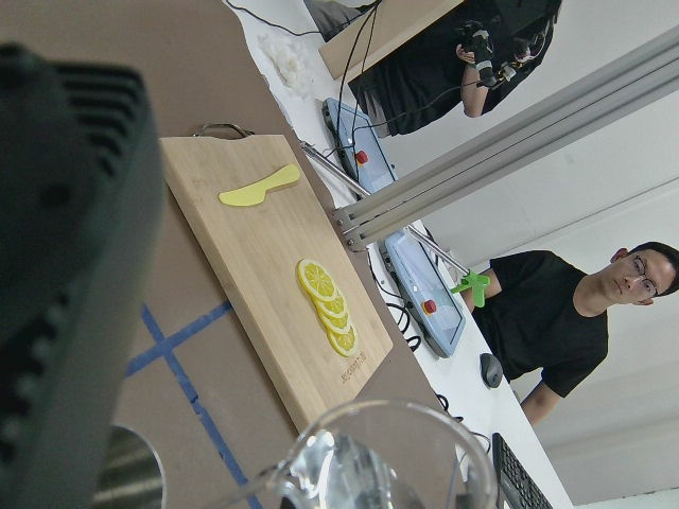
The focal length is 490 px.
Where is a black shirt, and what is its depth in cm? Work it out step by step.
Location: (532, 326)
Opposite edges: (509, 257), (576, 384)
Size in pixels = √((576 − 509)² + (384 − 257)²) = 144 px
Real size ≈ 49.9 cm
Distance from the camera = focal length × real size ÷ size in pixels = 490 × 49.9 ÷ 144 = 169.8 cm
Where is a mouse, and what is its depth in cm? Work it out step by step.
Location: (491, 368)
Opposite edges: (490, 354), (492, 388)
Size in pixels = √((492 − 490)² + (388 − 354)²) = 34 px
Real size ≈ 8.9 cm
Distance from the camera = focal length × real size ÷ size in pixels = 490 × 8.9 ÷ 34 = 128.3 cm
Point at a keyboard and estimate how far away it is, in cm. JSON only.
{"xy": [522, 493], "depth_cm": 111.3}
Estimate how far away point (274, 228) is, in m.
0.553
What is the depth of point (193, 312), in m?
0.430
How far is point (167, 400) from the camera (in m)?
0.372
